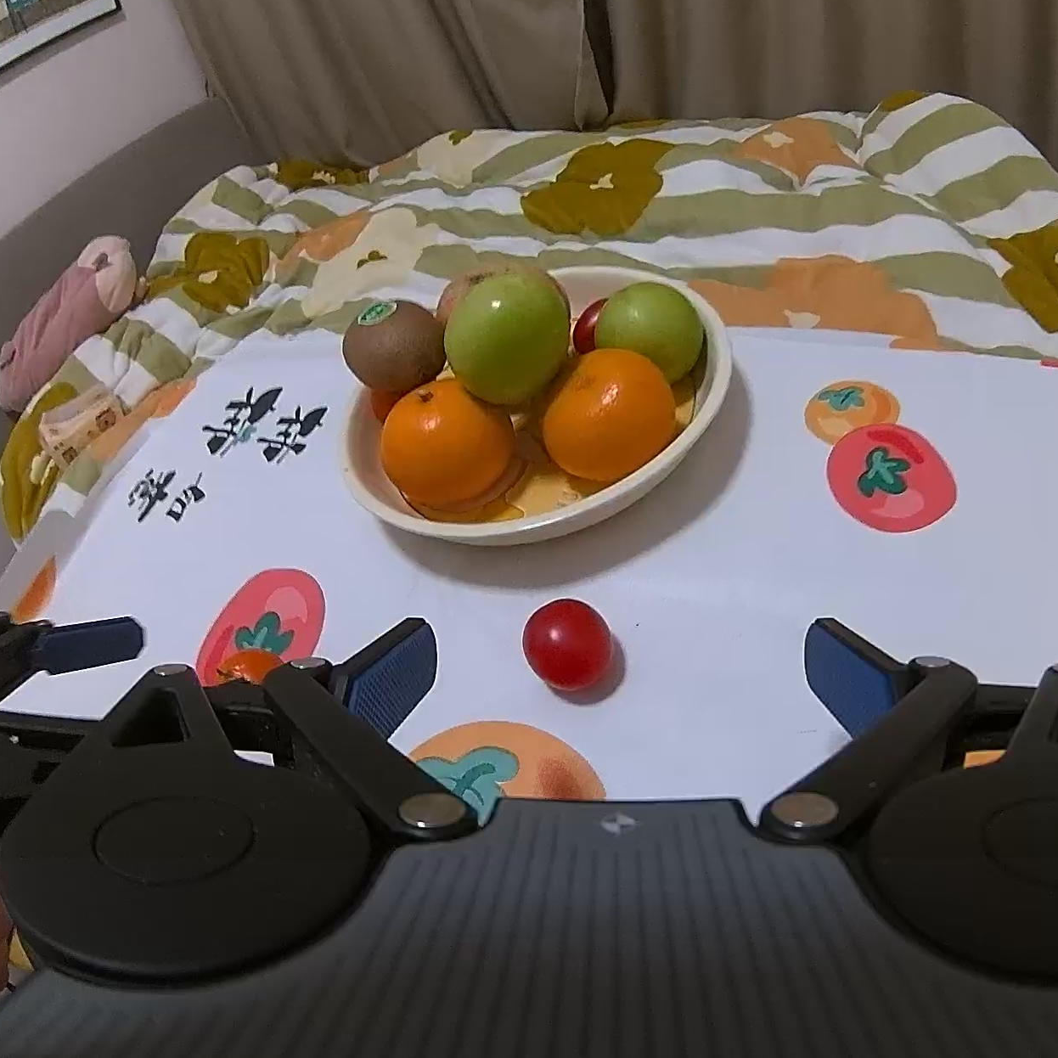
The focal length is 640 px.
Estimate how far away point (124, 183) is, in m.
1.029
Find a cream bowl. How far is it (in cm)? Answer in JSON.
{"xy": [705, 413], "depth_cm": 26.0}
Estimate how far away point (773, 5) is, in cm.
95.6
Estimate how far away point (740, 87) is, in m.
1.114
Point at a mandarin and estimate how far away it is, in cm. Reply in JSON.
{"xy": [246, 665], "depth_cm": 22.1}
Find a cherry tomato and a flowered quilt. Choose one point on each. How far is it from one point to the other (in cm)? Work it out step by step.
Cherry tomato: at (567, 644), depth ≈ 21.4 cm
Flowered quilt: at (690, 184), depth ≈ 80.2 cm
Offset in the image plane ≈ 47.8 cm
Depth offset = 80.2 - 21.4 = 58.8 cm
Straight-line distance = sqrt(offset in the image plane^2 + depth offset^2) = sqrt(47.8^2 + 58.8^2) = 75.8 cm
